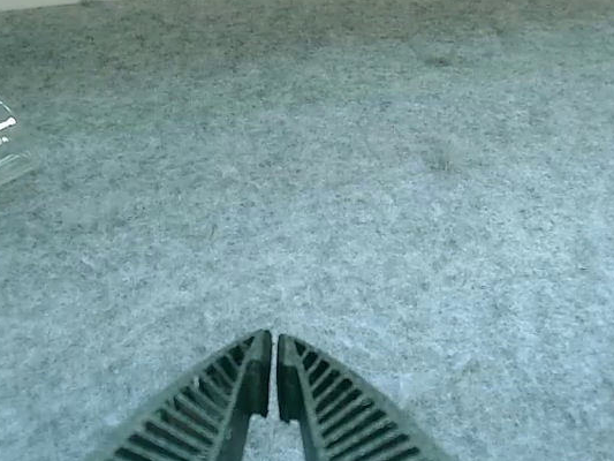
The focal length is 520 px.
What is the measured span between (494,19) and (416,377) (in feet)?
0.961

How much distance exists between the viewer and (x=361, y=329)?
0.206 meters

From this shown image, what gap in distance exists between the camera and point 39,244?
23.0cm

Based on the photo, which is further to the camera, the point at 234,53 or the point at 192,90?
the point at 234,53

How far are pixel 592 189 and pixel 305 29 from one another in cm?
20.9

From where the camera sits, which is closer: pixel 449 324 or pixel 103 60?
pixel 449 324

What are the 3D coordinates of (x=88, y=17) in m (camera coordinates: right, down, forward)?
(-0.148, -0.144, 0.359)

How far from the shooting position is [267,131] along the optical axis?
0.286m

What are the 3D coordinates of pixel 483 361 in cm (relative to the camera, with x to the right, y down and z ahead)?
(6.7, 5.0, 19.7)

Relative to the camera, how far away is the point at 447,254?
23.3 centimetres

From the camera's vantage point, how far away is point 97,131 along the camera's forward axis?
0.921 feet

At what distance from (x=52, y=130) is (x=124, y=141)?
0.131 feet

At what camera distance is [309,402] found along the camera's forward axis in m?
0.102

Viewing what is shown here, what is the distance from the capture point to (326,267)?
226 millimetres

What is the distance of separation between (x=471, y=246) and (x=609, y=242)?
6.5 cm

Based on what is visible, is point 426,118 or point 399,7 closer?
point 426,118

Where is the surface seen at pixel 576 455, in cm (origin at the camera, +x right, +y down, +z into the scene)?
(9.2, 7.7, 17.6)

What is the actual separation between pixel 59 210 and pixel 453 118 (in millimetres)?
214

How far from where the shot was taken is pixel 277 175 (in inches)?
10.37

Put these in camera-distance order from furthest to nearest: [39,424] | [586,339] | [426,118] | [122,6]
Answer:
[122,6], [426,118], [586,339], [39,424]

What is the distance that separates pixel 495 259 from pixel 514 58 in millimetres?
176

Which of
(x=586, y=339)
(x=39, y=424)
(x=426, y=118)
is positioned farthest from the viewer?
(x=426, y=118)

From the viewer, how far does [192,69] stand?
32.2 cm
